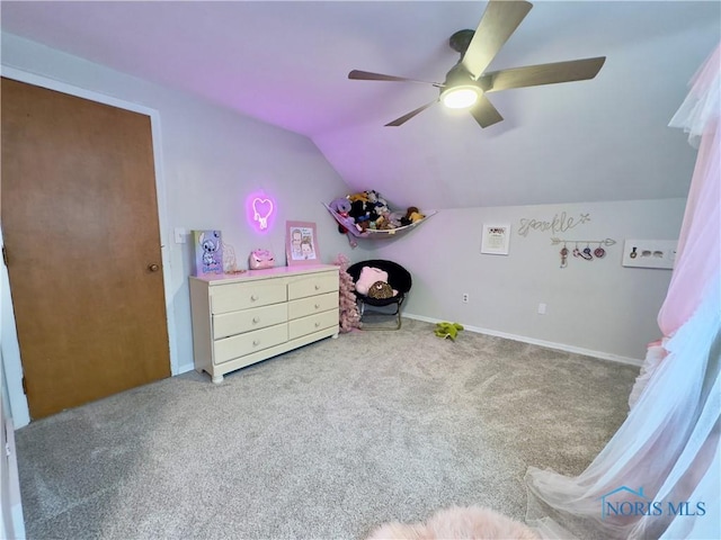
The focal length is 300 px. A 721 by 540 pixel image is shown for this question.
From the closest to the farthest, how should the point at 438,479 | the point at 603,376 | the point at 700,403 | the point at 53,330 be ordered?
the point at 700,403
the point at 438,479
the point at 53,330
the point at 603,376

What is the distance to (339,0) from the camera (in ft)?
4.64

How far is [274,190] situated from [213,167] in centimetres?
65

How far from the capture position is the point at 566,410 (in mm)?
2062

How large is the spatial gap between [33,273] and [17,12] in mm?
1429

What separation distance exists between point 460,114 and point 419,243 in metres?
1.81

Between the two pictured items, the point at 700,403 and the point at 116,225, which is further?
the point at 116,225

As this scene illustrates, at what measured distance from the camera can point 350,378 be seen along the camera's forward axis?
247 centimetres

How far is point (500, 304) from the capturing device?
11.4ft

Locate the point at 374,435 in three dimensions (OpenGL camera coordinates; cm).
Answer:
(8, -100, -179)

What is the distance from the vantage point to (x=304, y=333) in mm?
3057

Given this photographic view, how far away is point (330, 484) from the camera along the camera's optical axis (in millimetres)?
1452

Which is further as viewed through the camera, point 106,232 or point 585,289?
point 585,289

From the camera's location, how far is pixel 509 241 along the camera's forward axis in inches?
132

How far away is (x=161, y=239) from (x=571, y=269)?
3811mm

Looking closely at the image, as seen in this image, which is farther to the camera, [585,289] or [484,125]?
[585,289]

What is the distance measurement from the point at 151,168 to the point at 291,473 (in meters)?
2.36

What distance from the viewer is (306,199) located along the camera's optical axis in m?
3.52

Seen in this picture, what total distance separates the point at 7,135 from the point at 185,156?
3.19 feet

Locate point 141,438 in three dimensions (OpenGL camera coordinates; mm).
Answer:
(-1290, -991, -1754)

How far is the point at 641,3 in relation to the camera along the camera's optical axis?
1393 mm

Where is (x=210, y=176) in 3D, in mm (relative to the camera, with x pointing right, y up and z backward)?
(-1339, 837, -2652)

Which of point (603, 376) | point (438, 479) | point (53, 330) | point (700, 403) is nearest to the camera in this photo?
point (700, 403)
